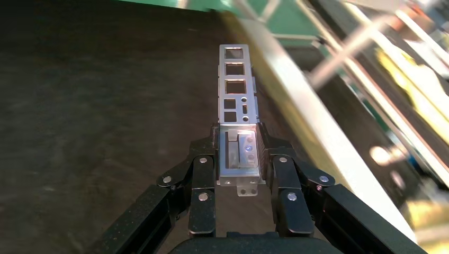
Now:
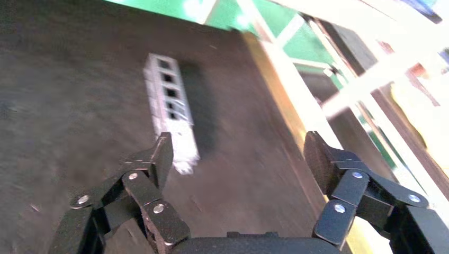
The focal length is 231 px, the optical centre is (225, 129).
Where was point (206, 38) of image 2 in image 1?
[185, 22]
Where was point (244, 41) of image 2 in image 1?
[222, 20]
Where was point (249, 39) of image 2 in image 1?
[227, 18]
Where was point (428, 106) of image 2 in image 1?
[413, 65]
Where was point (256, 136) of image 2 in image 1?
hidden
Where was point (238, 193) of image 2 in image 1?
hidden
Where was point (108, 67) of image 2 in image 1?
[94, 61]
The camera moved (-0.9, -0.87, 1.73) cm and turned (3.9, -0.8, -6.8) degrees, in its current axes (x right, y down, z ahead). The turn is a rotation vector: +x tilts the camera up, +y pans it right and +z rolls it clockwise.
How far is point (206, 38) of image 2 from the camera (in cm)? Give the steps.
Same point in image 1: (185, 22)
Lens distortion: small
Corrected for the turn = (185, 22) rotated by (-3.9, 0.8, 6.8) degrees = (201, 37)
Parallax in x = 201 − 206 = -5 px, too small to triangulate
Depth ≈ 35.5 cm
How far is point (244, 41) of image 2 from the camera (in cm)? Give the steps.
Same point in image 1: (222, 20)
Lens distortion: small
Corrected for the turn = (222, 20) rotated by (-3.9, 0.8, 6.8) degrees = (237, 39)
Parallax in x = 237 − 244 = -7 px, too small to triangulate
Depth ≈ 41.0 cm
